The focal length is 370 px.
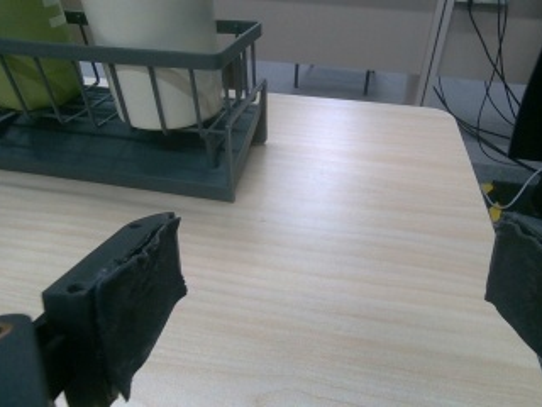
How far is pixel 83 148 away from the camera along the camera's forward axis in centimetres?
30.2

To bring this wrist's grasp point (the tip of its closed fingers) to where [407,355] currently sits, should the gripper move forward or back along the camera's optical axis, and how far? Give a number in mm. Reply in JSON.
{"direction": "forward", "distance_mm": 62}

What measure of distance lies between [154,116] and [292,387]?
19.0 cm

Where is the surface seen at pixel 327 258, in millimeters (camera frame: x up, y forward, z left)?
(-34, 227, -36)

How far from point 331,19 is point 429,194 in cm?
134.6

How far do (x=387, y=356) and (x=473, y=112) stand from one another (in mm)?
1956

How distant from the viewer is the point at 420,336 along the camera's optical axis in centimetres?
18.2

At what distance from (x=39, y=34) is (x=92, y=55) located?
0.071 m

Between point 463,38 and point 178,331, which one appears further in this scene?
point 463,38

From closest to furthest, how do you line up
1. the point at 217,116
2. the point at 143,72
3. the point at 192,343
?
the point at 192,343 → the point at 143,72 → the point at 217,116

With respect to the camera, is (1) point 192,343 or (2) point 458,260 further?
(2) point 458,260

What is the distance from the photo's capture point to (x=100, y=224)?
258 millimetres

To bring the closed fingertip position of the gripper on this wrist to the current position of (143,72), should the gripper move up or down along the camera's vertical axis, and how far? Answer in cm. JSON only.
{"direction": "up", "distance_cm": 8.9}

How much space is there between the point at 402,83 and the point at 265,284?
2.279 m

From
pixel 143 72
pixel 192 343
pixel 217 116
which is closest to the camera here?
pixel 192 343

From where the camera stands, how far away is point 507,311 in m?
0.086

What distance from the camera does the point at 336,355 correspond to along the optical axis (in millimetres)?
176

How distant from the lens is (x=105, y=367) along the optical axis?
2.57 inches

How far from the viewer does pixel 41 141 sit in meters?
0.312

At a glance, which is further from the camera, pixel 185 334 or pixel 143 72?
pixel 143 72

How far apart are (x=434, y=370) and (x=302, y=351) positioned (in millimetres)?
63

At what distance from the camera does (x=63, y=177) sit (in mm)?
303

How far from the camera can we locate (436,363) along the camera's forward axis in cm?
17.0

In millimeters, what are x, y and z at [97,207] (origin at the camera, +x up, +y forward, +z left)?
(-3, 273, 123)

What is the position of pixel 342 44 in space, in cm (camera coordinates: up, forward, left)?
(64.1, 146.6, -29.3)

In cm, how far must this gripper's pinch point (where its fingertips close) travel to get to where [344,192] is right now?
17.6

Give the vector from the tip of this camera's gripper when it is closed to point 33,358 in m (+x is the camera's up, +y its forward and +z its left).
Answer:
(-0.015, -0.058, 0.050)
